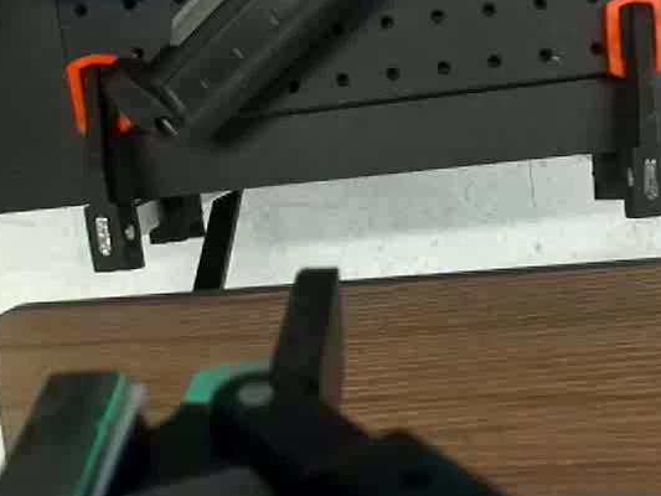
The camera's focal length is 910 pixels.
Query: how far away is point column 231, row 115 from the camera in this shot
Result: Approximately 0.453 meters
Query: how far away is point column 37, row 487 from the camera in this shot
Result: Approximately 0.101 meters
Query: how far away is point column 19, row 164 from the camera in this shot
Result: Approximately 0.513 meters
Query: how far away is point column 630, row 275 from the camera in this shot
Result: Approximately 0.477 meters
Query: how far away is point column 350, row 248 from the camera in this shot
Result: Approximately 1.242 meters
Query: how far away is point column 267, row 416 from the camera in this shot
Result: Approximately 0.112 meters
